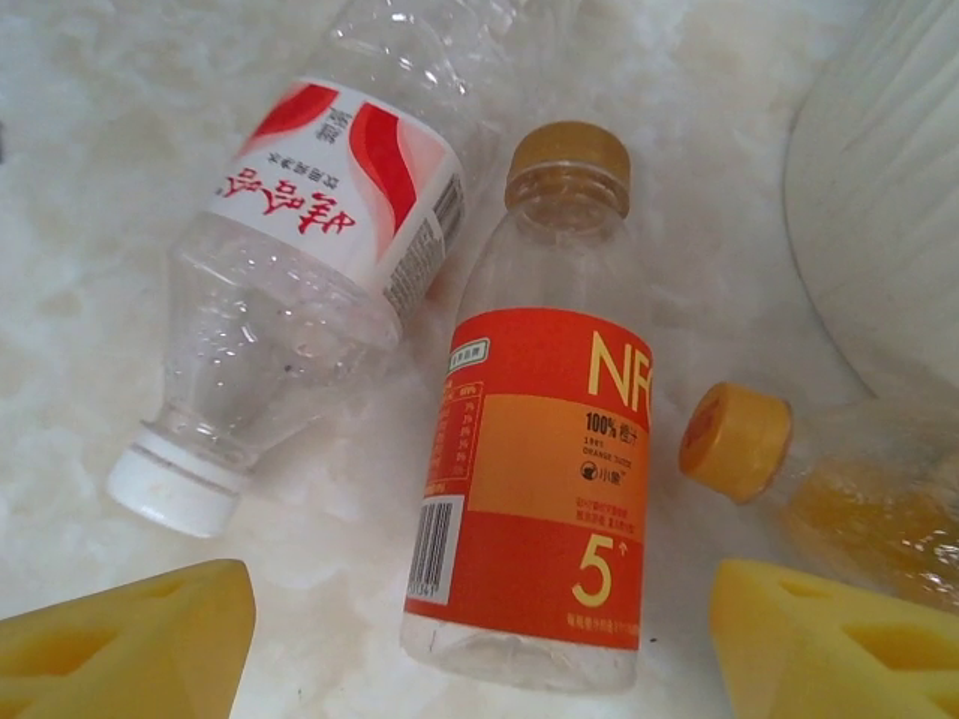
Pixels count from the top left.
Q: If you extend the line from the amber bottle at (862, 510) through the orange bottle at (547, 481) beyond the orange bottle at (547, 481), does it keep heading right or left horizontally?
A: Left.
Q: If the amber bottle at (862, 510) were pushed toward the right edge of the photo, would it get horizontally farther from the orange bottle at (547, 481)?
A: Yes.
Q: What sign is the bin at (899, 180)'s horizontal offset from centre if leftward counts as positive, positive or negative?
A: Negative.
